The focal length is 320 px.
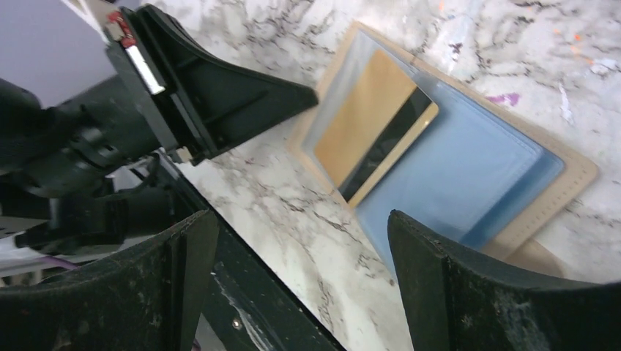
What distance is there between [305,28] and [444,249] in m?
0.207

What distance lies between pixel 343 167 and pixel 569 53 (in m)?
0.125

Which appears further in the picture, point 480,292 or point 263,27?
point 263,27

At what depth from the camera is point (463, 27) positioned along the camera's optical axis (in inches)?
6.44

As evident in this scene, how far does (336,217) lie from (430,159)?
0.282ft

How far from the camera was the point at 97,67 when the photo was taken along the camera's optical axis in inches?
21.06

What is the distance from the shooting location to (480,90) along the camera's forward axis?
0.159 metres

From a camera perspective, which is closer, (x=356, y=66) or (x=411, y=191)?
(x=411, y=191)

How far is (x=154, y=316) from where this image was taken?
0.091 meters

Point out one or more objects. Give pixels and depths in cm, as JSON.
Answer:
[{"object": "blue card", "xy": [469, 171], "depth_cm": 15.3}, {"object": "gold card", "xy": [365, 121], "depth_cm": 19.2}]

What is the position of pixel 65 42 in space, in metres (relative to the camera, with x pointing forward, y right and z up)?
(0.493, -0.388, 0.212)

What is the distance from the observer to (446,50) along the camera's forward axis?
170 millimetres

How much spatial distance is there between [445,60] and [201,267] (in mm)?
159

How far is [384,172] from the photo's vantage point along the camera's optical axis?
0.603 ft

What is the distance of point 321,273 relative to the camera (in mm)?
243

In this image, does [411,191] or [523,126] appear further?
[411,191]

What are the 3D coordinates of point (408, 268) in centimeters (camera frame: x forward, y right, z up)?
(11.6, 3.5, -3.3)

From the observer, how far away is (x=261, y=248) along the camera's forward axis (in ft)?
0.969
